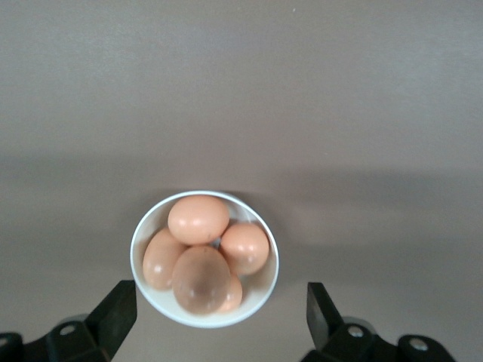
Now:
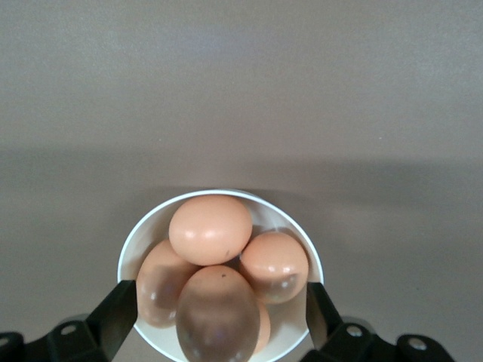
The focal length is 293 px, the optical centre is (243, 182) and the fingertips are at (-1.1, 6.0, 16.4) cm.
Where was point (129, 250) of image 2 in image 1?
[139, 234]
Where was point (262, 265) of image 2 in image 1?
[235, 245]
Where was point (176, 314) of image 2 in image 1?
[172, 280]
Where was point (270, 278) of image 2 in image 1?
[240, 255]
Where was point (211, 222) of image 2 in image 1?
[198, 215]
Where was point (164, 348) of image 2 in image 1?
[164, 306]
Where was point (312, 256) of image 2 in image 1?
[271, 240]
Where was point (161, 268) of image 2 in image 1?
[162, 248]
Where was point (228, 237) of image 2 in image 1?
[210, 225]
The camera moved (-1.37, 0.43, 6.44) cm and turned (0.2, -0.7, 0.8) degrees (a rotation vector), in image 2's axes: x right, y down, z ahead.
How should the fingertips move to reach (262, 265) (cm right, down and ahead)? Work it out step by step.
In image 1: (235, 245)
Lens distortion: small
Without the rotation = (235, 245) rotated by (-0.2, 0.7, -0.8) degrees = (239, 246)
Disparity in x = 239 - 262 = -23 px
Pixels from centre = 239 - 243 = -4 px
Depth = (focal length · move right - pixels from centre · move ahead) / disparity = (293 · (-1.37) - (-4) · 6.44) / (-23) = (-401.41 - (-25.76)) / (-23) = -375.65 / (-23) = 16.3 cm
Right of the camera = (x - centre x) · depth / focal length = (262 - 243) · 16.3 / 293 = 1.1 cm
Down from the camera = (y - centre y) · depth / focal length = (265 - 182) · 16.3 / 293 = 4.6 cm
Offset = (right, down, depth) - fingertips = (1.1, 4.6, 16.3) - (-1.1, 6.0, 16.4) = (2.2, -1.4, -0.1) cm
Between the fingers? maybe
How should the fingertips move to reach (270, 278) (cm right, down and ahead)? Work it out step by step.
In image 1: (240, 255)
Lens distortion: small
Without the rotation = (240, 255) rotated by (-0.2, 0.7, -0.8) degrees = (245, 256)
Disparity in x = 245 - 270 = -25 px
Pixels from centre = 245 - 243 = 2 px
Depth = (focal length · move right - pixels from centre · move ahead) / disparity = (293 · (-1.37) - 2 · 6.44) / (-25) = (-401.41 - 12.88) / (-25) = -414.29 / (-25) = 16.6 cm
Right of the camera = (x - centre x) · depth / focal length = (270 - 243) · 16.6 / 293 = 1.5 cm
Down from the camera = (y - centre y) · depth / focal length = (278 - 182) · 16.6 / 293 = 5.4 cm
Offset = (right, down, depth) - fingertips = (1.5, 5.4, 16.6) - (-1.1, 6.0, 16.4) = (2.6, -0.6, 0.2) cm
Between the fingers? maybe
